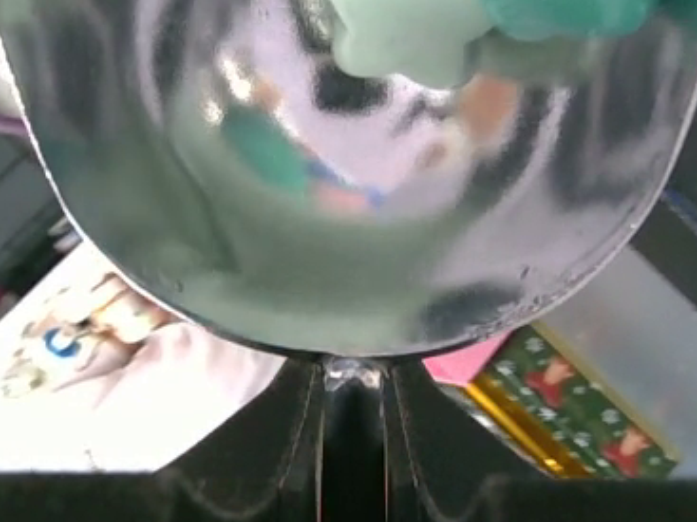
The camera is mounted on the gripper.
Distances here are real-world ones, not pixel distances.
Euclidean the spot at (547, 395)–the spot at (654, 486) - 56 centimetres
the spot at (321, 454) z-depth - 9 centimetres
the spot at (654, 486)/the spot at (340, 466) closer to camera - the spot at (654, 486)
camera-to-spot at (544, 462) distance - 56 centimetres
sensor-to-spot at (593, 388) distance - 57 centimetres
